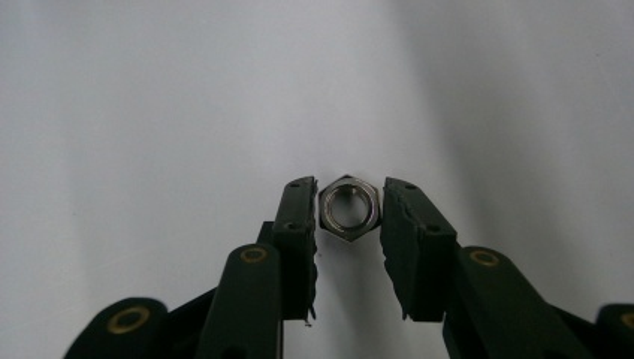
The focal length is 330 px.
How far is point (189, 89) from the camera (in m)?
0.135
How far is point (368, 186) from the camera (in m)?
0.100
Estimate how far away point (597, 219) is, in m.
0.115
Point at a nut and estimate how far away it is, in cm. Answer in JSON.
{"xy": [349, 187], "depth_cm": 9.9}
